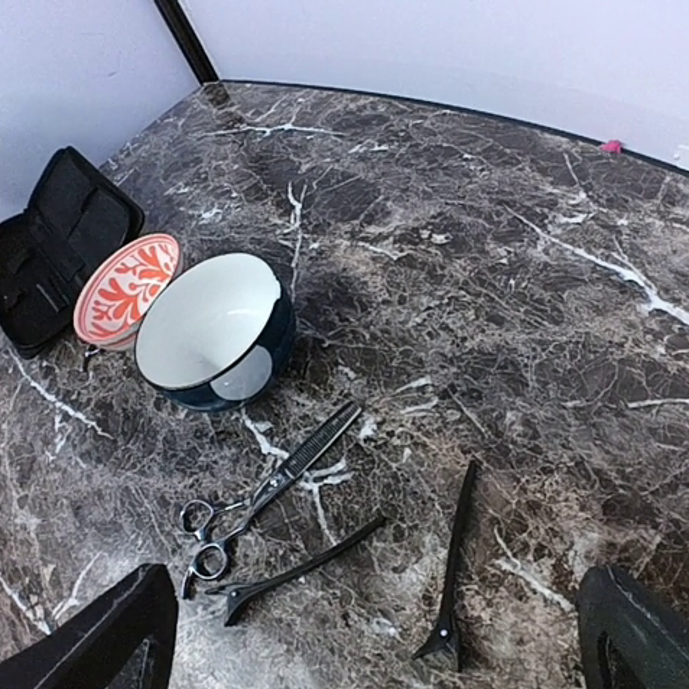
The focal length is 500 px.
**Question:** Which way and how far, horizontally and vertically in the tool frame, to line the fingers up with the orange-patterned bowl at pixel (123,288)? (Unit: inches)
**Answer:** left 9.2 in and down 1.6 in

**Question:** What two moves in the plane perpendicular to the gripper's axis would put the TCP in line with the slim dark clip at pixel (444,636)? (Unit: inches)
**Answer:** right 1.3 in and down 5.0 in

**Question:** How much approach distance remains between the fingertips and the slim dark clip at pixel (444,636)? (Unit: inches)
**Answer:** approximately 2.6 in

